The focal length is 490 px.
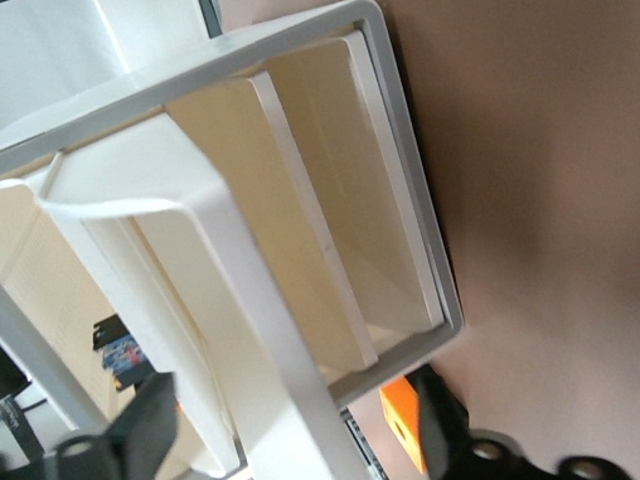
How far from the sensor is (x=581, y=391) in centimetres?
30.3

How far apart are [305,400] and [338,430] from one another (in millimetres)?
26

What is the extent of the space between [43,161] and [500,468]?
0.856 feet

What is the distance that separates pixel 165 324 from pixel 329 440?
171 mm

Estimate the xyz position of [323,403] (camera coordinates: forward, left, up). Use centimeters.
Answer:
(17.3, -0.1, -5.7)

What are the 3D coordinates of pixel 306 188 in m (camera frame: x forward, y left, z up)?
(0.329, 0.009, 0.035)

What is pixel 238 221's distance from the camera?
0.473 feet

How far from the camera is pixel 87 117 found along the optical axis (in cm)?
25.8

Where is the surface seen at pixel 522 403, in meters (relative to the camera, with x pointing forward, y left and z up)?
(0.386, -0.160, -0.129)

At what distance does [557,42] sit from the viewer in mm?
203

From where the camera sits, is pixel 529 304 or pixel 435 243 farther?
pixel 435 243

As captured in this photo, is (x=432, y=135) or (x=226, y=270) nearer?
(x=226, y=270)

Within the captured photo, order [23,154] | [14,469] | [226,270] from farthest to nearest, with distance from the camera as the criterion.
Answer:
[23,154], [226,270], [14,469]

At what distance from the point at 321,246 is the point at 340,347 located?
0.105 meters

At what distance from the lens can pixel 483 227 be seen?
0.322m

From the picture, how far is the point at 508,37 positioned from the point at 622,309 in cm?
14.4

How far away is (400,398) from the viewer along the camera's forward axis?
540mm

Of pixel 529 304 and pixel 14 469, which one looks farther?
pixel 529 304

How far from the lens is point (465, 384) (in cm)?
47.9

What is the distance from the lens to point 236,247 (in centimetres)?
14.5

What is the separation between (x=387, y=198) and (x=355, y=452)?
22.0cm

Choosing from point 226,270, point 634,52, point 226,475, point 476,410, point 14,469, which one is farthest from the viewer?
point 476,410

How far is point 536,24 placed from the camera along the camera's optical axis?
208mm
